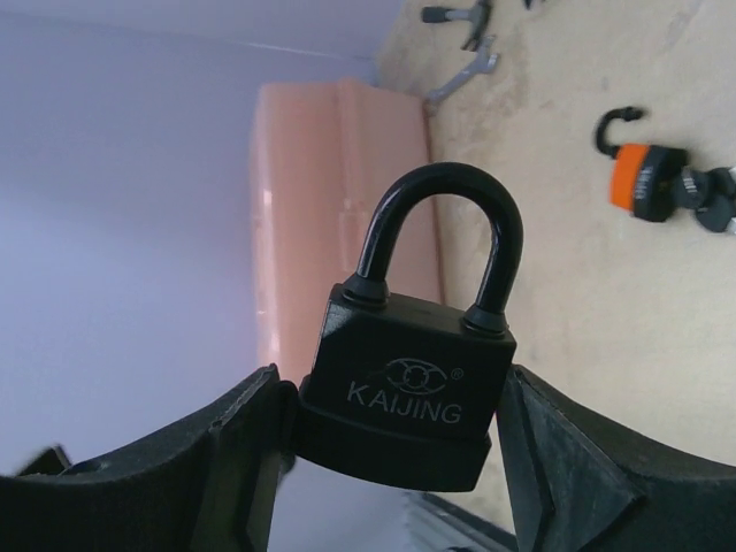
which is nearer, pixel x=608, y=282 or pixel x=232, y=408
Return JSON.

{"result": "pixel x=232, y=408"}

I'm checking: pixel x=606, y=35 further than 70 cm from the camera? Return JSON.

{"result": false}

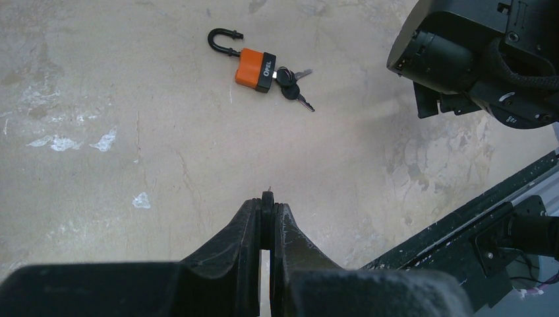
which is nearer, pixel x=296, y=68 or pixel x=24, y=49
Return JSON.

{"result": "pixel x=24, y=49"}

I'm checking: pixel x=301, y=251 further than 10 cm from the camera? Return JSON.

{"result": false}

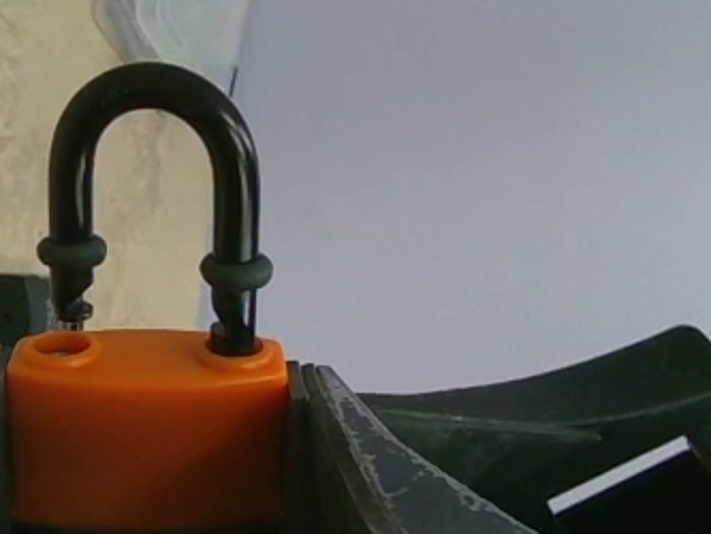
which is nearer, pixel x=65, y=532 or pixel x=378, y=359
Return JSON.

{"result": "pixel x=65, y=532"}

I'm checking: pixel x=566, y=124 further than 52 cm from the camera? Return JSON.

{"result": true}

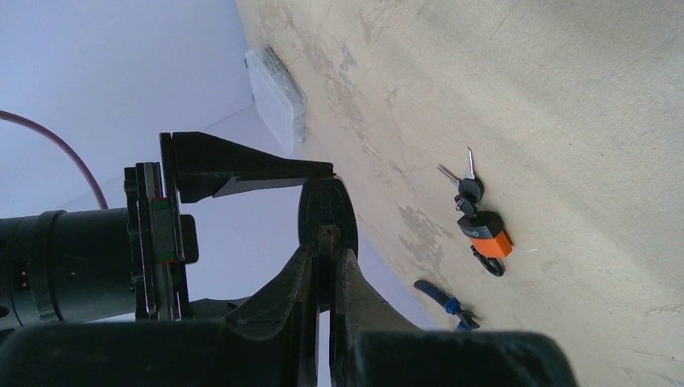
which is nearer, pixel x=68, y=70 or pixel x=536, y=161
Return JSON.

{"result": "pixel x=536, y=161"}

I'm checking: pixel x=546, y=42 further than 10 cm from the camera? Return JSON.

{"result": true}

